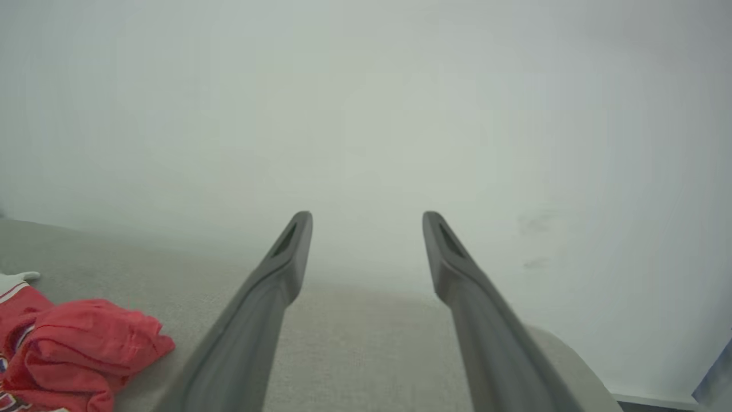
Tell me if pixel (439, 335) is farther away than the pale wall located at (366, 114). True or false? false
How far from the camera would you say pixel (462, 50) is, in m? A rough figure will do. 0.49m
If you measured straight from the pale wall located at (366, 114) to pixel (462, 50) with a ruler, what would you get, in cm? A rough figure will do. 20cm
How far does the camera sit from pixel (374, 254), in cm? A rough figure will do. 62cm
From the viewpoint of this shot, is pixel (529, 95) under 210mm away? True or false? false
